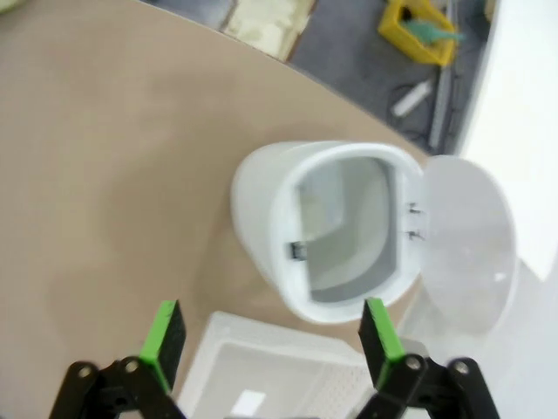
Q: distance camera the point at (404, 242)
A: Estimated at 0.245 m.
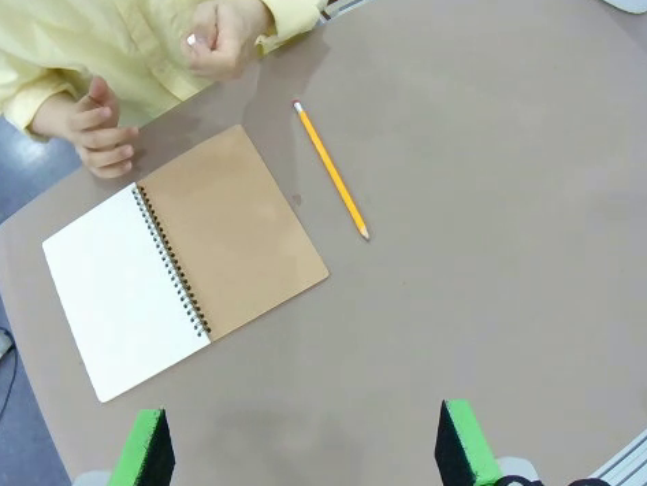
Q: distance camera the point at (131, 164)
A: Estimated at 0.555 m.
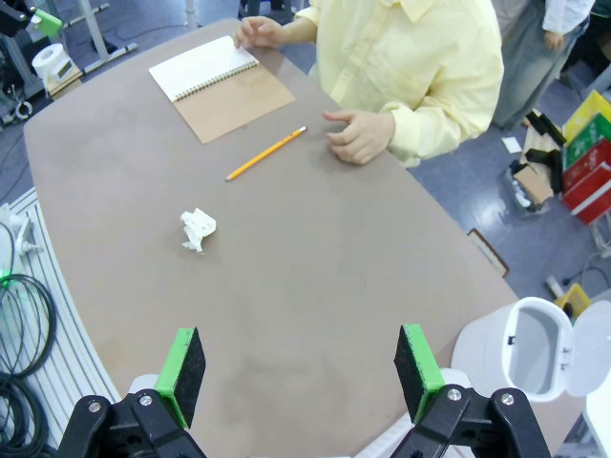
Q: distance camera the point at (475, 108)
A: Estimated at 0.591 m.
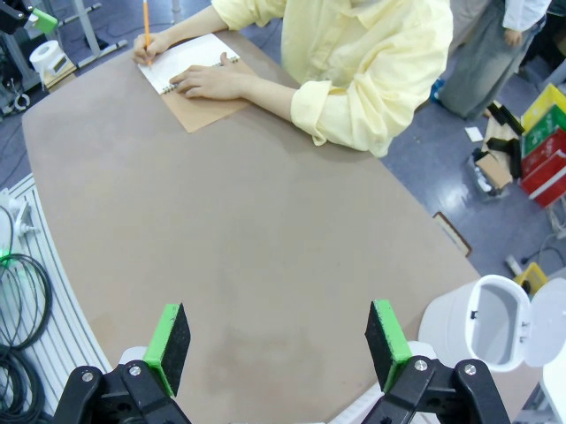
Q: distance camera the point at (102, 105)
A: Estimated at 0.603 m.
